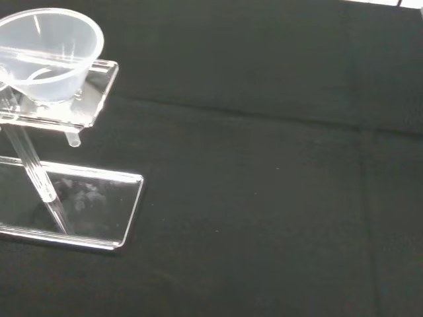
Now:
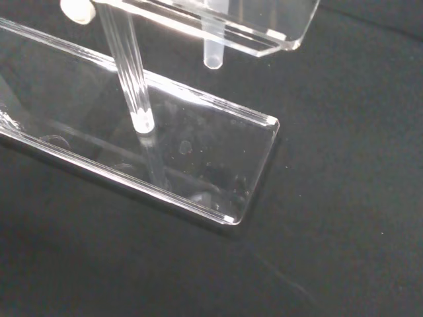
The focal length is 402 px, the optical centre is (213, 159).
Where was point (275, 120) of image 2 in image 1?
[140, 176]
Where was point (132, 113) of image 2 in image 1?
[38, 189]
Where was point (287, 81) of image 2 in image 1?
[146, 150]
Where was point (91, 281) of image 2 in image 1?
[24, 305]
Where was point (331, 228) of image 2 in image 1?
[184, 235]
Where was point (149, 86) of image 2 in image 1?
[47, 171]
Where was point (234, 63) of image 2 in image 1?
[109, 146]
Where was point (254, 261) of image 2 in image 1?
[136, 267]
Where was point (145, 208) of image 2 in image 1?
[56, 251]
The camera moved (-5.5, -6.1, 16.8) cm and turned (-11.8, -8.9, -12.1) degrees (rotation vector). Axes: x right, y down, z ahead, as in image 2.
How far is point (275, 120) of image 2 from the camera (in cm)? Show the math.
In image 1: (140, 176)
Lens distortion: small
Without the rotation = (140, 176) rotated by (11.8, 8.9, 12.1) degrees = (209, 84)
Shift in x = 209 - 275 = -66 px
Pixels from centre = 209 - 213 = -4 px
Depth = (focal length × move right - pixels from centre × move ahead) / shift = (402 × (-5.5) - (-4) × 16.8) / (-66) = (-2211 - (-67.2)) / (-66) = -2143.8 / (-66) = 32.5 cm
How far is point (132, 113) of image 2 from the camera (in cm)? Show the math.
In image 1: (38, 189)
Lens distortion: small
Without the rotation = (38, 189) rotated by (11.8, 8.9, 12.1) degrees = (112, 77)
Shift in y = 77 - 113 = -36 px
Pixels from centre = 77 - 159 = -82 px
Depth = (focal length × move down - pixels from centre × move ahead) / shift = (402 × (-6.1) - (-82) × 16.8) / (-36) = (-2452.2 - (-1377.6)) / (-36) = -1074.6 / (-36) = 29.8 cm
